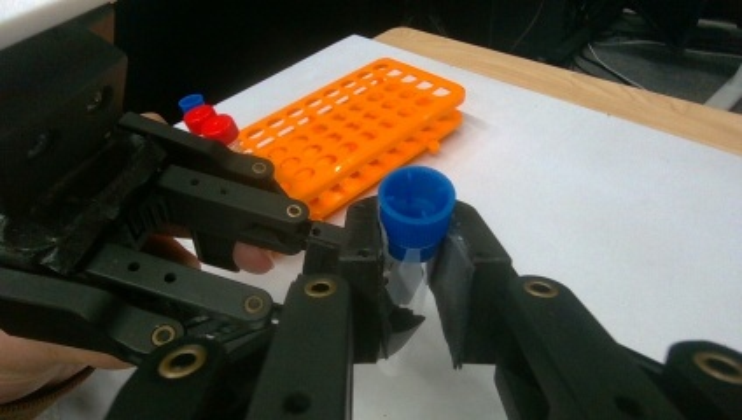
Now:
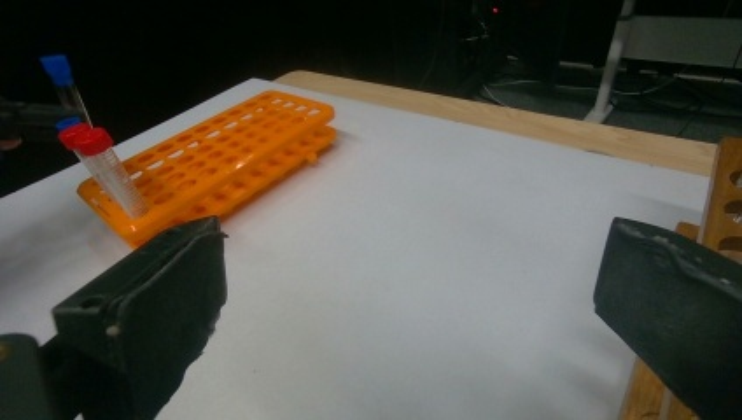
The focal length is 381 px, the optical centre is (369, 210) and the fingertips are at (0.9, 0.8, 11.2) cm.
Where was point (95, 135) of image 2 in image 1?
[223, 125]
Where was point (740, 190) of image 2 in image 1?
out of view
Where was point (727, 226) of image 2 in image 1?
out of view
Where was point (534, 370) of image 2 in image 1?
out of view
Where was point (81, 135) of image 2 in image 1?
[207, 122]
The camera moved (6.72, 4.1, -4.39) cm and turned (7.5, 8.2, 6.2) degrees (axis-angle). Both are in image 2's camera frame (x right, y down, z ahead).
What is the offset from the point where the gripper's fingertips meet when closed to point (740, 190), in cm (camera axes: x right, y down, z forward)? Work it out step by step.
In image 1: out of view, so can't triangulate
Depth ≈ 19.2 cm
Right of the camera ≈ 18.9 cm
Down from the camera ≈ -1.0 cm
From the fingertips = (right, down, depth) − fingertips = (18.9, -1.0, 19.2) − (0.9, 0.8, 11.2) = (18.0, -1.8, 8.0) cm
Is that point where the fingertips would close? no
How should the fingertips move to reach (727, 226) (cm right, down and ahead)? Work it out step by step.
In image 1: out of view, so can't triangulate
Depth ≈ 17.5 cm
Right of the camera ≈ 16.6 cm
Down from the camera ≈ 0.7 cm
From the fingertips = (right, down, depth) − fingertips = (16.6, 0.7, 17.5) − (0.9, 0.8, 11.2) = (15.7, -0.1, 6.3) cm
Is that point where the fingertips would close? no
